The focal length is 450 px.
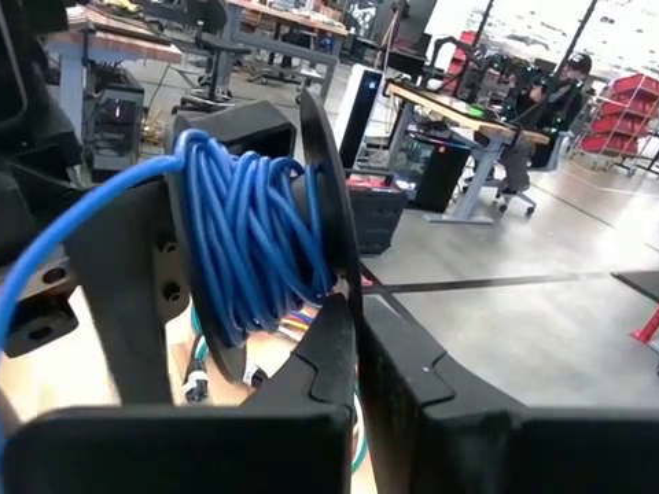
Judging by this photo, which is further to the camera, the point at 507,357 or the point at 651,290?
the point at 651,290

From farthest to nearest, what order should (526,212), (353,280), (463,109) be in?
(526,212) → (463,109) → (353,280)

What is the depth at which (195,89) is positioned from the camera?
397.1 centimetres

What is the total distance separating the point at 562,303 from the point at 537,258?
23.99 inches

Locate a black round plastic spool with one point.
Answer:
(326,206)

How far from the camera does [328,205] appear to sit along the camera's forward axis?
0.11 metres

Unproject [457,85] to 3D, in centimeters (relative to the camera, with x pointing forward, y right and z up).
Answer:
(355.7, 102.4, 129.4)

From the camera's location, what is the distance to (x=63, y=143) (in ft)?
0.39

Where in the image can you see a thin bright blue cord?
(243, 240)

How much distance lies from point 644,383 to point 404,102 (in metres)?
2.50

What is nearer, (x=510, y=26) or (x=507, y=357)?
(x=507, y=357)

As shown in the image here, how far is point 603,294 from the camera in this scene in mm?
2904

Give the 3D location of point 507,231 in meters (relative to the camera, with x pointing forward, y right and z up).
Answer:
(3.537, 1.398, 0.127)

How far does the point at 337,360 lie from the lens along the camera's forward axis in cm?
7.1

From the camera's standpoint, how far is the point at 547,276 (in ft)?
9.62

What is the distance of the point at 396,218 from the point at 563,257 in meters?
1.64

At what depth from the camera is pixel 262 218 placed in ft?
0.37

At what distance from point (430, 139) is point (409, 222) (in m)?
0.66

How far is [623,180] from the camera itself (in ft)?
18.58
